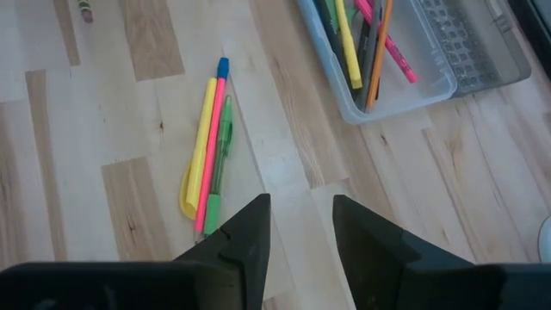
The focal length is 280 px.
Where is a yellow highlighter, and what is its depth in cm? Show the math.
Position in the image: (192, 180)
Opposite edges: (186, 216), (206, 87)
Span in the image = √((206 - 186)² + (216 - 87)²) = 131 px
Physical span ≈ 12.4 cm
Distance from the camera = focal length · physical span / span in the image = 280 · 12.4 / 131 = 26.5 cm
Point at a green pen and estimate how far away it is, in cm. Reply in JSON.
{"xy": [226, 123], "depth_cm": 26.8}
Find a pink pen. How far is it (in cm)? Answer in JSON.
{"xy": [410, 74], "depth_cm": 31.8}
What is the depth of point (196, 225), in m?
0.240
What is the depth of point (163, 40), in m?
0.283
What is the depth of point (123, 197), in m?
0.240
